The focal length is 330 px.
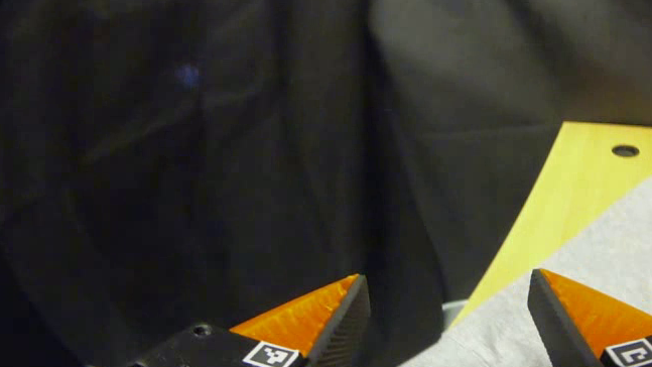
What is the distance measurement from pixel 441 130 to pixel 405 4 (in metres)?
0.333

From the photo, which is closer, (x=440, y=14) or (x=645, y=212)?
(x=645, y=212)

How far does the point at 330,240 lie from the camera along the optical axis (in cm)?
56.4

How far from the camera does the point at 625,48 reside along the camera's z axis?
0.343 metres

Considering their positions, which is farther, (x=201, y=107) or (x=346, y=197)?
(x=346, y=197)

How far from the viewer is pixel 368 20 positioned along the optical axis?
626 millimetres

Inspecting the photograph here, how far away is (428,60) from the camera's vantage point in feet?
2.003

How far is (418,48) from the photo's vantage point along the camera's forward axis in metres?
0.608

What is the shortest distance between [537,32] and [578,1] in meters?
0.114

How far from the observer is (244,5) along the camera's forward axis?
0.367 meters

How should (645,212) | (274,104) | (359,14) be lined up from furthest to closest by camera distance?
(359,14) → (274,104) → (645,212)

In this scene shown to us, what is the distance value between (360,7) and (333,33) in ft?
0.325

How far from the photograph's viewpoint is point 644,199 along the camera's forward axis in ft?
0.889

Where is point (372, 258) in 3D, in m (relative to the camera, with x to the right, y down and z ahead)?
(0.088, 0.179, 0.660)

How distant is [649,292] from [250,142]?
51.6cm

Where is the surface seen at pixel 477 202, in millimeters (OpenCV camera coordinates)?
(366, 60, 729)

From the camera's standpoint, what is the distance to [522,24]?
1.511ft

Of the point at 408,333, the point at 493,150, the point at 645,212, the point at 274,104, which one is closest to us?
the point at 645,212

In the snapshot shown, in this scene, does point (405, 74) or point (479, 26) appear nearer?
point (479, 26)

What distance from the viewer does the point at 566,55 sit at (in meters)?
0.436

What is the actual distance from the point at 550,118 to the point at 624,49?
9.23 inches

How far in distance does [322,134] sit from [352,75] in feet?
0.453

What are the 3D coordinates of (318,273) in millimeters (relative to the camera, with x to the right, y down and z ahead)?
(-22, 177, 551)
